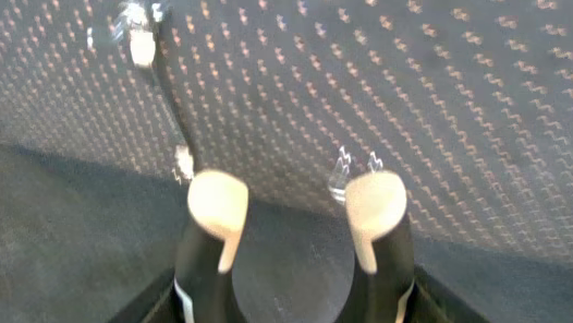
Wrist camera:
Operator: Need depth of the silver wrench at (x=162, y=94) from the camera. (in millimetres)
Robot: Somewhere near 308 millimetres.
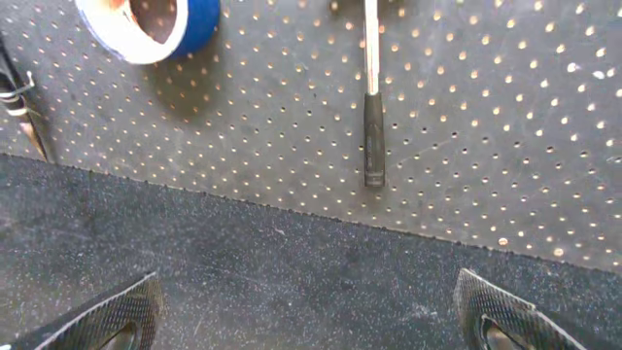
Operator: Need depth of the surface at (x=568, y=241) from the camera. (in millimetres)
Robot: Somewhere near 299 millimetres.
